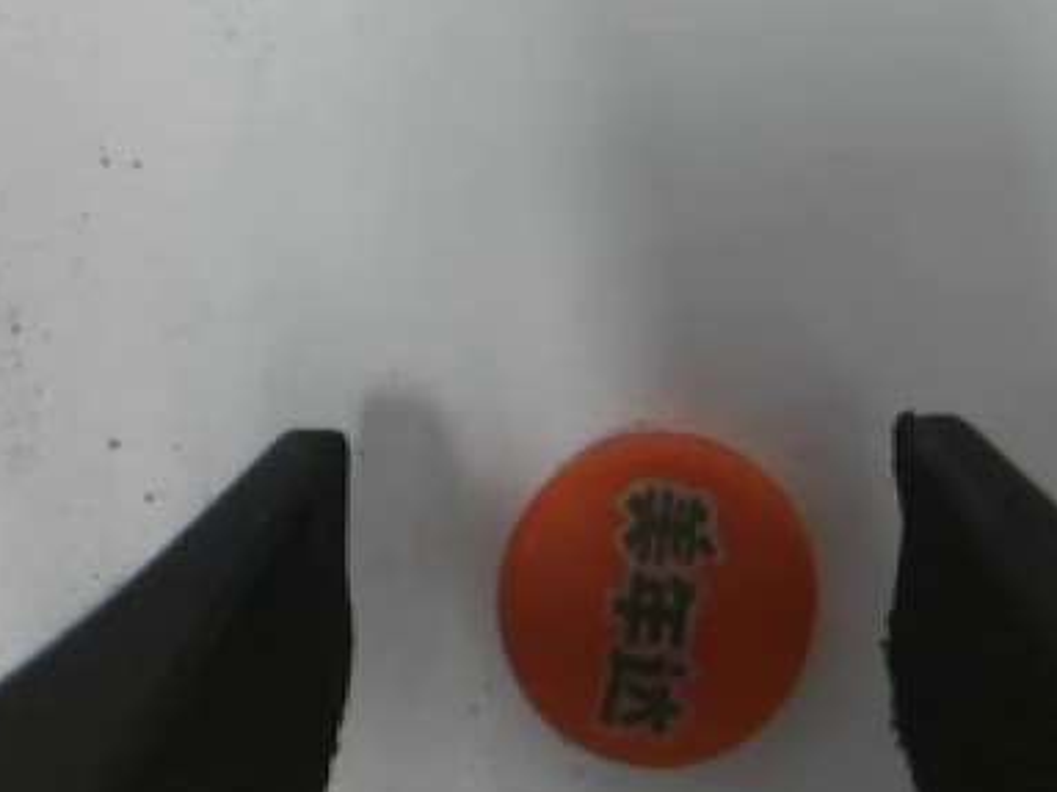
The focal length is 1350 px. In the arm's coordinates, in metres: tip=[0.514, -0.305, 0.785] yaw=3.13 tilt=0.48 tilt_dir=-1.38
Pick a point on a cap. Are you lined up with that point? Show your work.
Cap: at (658, 594)
Going straight down, the gripper lands at: (623, 534)
Offset right in the picture ≈ 0.003 m
Offset up in the picture ≈ -0.004 m
Picture right, in the arm's axes = (cos(yaw), sin(yaw)) = (cos(3.13), sin(3.13)) = (-1.000, 0.012)
Picture up, in the arm's axes = (-sin(yaw), cos(yaw)) = (-0.012, -1.000)
Move = offset right × picture right + offset up × picture up = 0.003 × (-1.000, 0.012) + (-0.004) × (-0.012, -1.000) = (-0.003, 0.004) m
Goal = tip + move = (0.514, -0.305) + (-0.003, 0.004) = (0.511, -0.301) m
Distance to move = √((-0.003)² + 0.004²) = 0.005 m
Lined up (within 0.02 m)? 0.005 < 0.02, so yes
